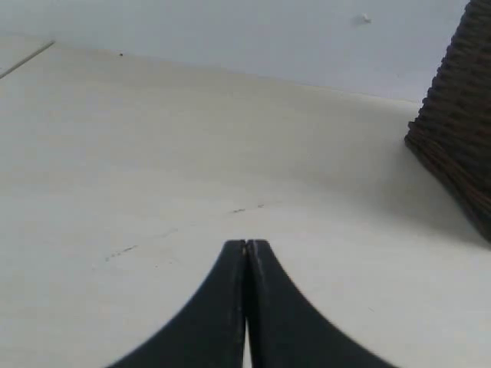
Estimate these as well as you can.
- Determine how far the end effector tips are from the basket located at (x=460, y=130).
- approximately 43.0 centimetres
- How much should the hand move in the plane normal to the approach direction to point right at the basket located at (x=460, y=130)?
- 25.7 centimetres right, then 4.7 centimetres down
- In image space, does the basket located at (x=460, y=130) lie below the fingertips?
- no
